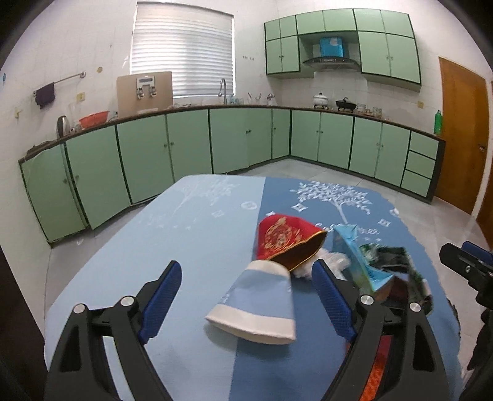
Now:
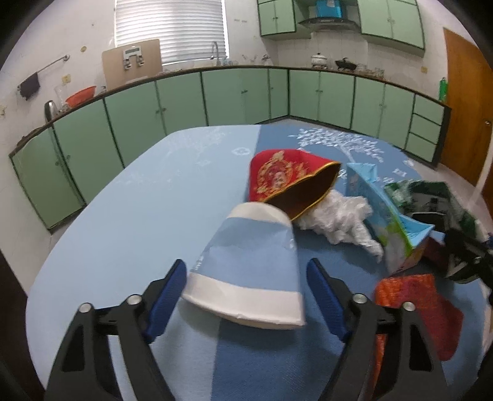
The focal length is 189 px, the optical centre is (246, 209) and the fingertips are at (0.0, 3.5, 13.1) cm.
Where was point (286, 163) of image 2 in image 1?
[287, 227]
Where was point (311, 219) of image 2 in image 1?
[303, 270]
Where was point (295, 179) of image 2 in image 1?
[293, 242]
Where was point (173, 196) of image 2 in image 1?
[193, 244]
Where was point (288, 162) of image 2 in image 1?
[288, 226]
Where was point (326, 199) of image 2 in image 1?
[315, 256]
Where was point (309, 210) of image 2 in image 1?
[302, 264]
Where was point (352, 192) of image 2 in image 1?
[337, 246]
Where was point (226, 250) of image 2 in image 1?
[245, 291]
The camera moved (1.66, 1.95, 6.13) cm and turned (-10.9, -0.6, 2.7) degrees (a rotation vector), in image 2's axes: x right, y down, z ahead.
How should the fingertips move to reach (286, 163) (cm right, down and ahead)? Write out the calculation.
Same point in image 1: (287, 227)
Lens distortion: too large to triangulate
Depth by eye ≈ 17.0 cm
Right of the camera ≈ 3.7 cm
Down from the camera ≈ -4.4 cm
From the fingertips = (right, down, depth) - fingertips = (3.7, -4.4, 17.0) - (0.0, 3.5, 13.1) = (3.7, -7.9, 3.9) cm
Between the fingers? no
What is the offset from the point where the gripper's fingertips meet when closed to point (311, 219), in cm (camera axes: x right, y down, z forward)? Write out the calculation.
Same point in image 1: (303, 270)
Lens distortion: too large to triangulate
Depth by eye ≈ 14.9 cm
Right of the camera ≈ 5.3 cm
Down from the camera ≈ 0.8 cm
From the fingertips = (right, down, depth) - fingertips = (5.3, 0.8, 14.9) - (0.0, 3.5, 13.1) = (5.3, -2.7, 1.8) cm
Between the fingers? no
